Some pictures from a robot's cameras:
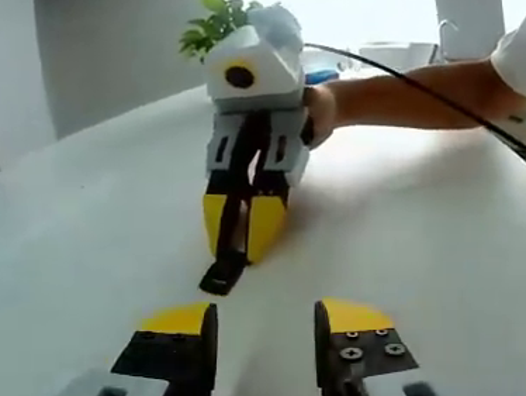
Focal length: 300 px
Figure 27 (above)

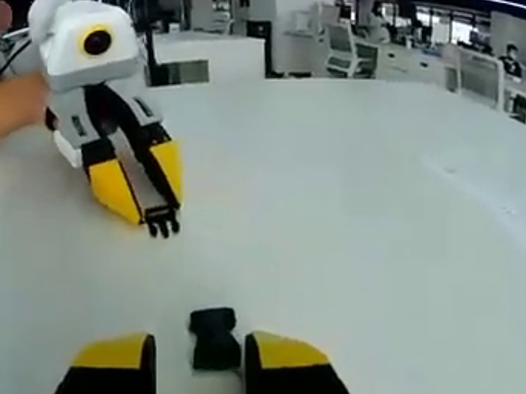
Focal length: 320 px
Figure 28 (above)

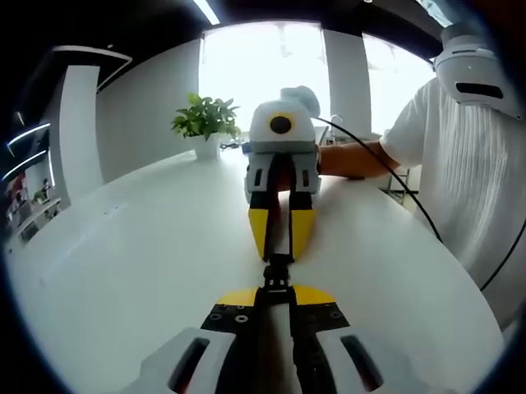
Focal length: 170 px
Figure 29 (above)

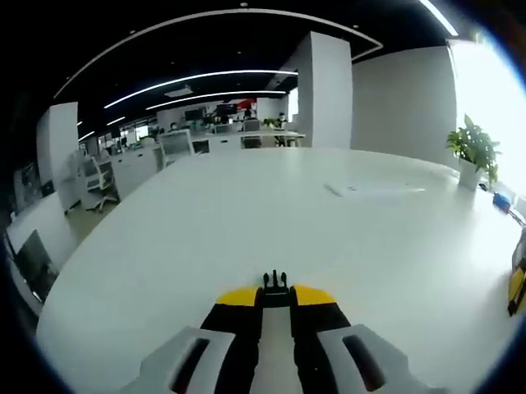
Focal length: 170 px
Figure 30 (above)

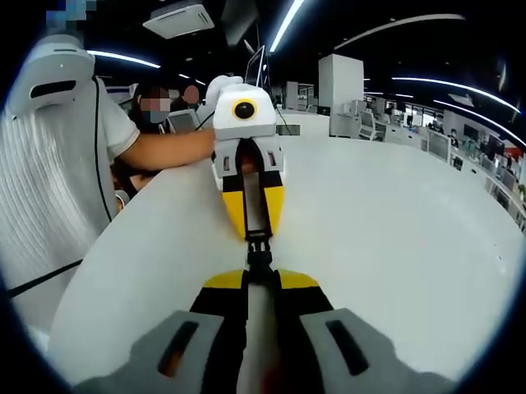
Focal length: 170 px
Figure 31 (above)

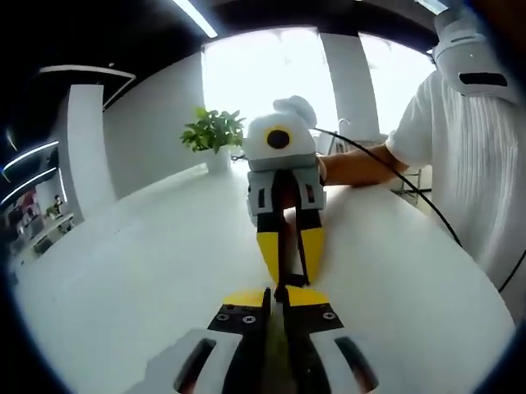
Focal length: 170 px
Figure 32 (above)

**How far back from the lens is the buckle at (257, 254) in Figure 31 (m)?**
0.139

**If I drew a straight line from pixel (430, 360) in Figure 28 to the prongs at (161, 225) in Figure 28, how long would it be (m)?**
0.178

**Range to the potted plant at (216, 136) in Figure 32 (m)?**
0.750

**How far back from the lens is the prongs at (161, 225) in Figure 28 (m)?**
0.204

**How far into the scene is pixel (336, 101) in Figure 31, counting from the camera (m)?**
3.634

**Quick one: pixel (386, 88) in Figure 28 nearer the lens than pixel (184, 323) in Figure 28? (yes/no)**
no

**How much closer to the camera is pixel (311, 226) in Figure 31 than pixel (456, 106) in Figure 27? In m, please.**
0.087

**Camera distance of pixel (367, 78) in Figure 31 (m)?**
3.978

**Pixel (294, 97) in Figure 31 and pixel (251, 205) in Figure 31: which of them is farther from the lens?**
pixel (294, 97) in Figure 31

